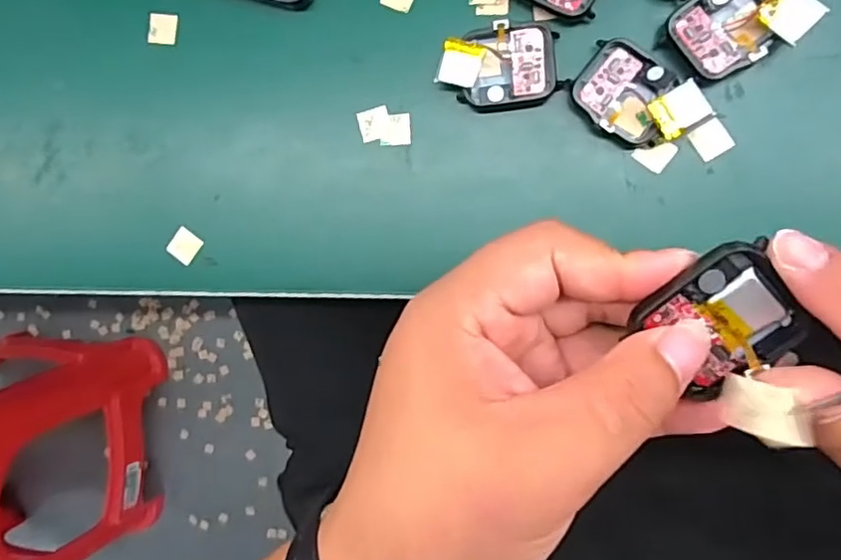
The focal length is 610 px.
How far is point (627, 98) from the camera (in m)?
0.27
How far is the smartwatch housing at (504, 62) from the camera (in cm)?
28.6
